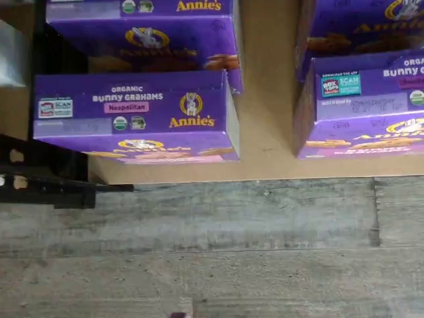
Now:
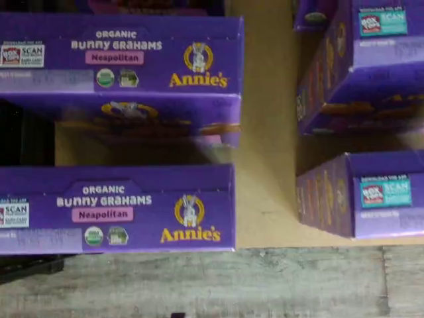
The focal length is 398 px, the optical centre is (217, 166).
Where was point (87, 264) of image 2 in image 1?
[115, 202]
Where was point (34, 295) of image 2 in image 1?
[69, 228]
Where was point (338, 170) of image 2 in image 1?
[309, 77]
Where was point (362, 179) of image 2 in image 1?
[323, 75]
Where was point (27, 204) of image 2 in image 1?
[70, 100]
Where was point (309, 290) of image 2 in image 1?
[307, 224]
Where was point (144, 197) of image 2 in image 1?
[157, 94]
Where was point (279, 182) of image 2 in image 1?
[279, 123]
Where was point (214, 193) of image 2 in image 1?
[209, 90]
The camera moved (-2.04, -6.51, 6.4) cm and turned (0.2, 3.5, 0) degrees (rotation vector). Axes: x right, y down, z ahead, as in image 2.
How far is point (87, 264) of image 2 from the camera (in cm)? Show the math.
Same point in image 1: (115, 202)
Lens distortion: small
Corrected for the turn = (115, 202) rotated by (-0.2, -3.5, 0) degrees = (89, 204)
Disparity in y = 204 − 264 = -60 px
Pixels from centre = 204 − 166 = 38 px
Depth = (focal length × move down − pixels from centre × move ahead) ÷ disparity = (398 × (-6.51) − 38 × 6.4) ÷ (-60) = (-2590.98 − 243.2) ÷ (-60) = -2834.18 ÷ (-60) = 47.2 cm
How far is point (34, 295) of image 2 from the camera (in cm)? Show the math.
Same point in image 1: (69, 228)
Lens distortion: small
Corrected for the turn = (69, 228) rotated by (-0.2, -3.5, 0) degrees = (41, 231)
Disparity in y = 231 − 295 = -64 px
Pixels from centre = 231 − 166 = 65 px
Depth = (focal length × move down − pixels from centre × move ahead) ÷ disparity = (398 × (-6.51) − 65 × 6.4) ÷ (-64) = (-2590.98 − 416) ÷ (-64) = -3006.98 ÷ (-64) = 47.0 cm
